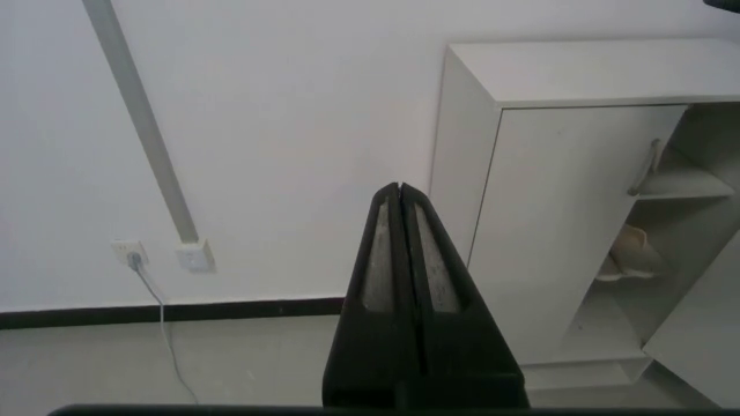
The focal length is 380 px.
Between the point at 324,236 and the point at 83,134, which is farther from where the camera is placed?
the point at 324,236

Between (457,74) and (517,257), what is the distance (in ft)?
0.936

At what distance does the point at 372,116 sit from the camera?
682 millimetres

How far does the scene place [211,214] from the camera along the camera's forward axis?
0.795m

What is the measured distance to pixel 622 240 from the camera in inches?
30.02

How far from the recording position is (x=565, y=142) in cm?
44.7

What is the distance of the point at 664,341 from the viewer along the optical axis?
0.758m

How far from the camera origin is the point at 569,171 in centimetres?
47.4

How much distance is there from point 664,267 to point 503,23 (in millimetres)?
568

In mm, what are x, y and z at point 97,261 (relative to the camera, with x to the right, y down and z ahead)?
(-614, 111, 858)

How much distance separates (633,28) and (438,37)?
0.324 m

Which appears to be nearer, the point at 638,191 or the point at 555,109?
the point at 555,109

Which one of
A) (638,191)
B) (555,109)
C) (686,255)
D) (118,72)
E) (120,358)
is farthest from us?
(120,358)

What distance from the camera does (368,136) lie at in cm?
70.7

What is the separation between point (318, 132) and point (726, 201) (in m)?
0.704

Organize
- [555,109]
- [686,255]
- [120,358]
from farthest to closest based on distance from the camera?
[120,358] > [686,255] > [555,109]

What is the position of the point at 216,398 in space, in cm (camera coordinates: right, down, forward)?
(-33.9, 41.7, 85.0)

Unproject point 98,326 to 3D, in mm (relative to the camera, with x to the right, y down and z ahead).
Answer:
(-702, 297, 985)

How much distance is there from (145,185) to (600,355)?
1003mm

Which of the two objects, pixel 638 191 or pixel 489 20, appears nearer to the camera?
pixel 638 191

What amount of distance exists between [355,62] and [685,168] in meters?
0.607

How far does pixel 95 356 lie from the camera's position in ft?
3.065

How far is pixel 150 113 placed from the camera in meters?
0.649
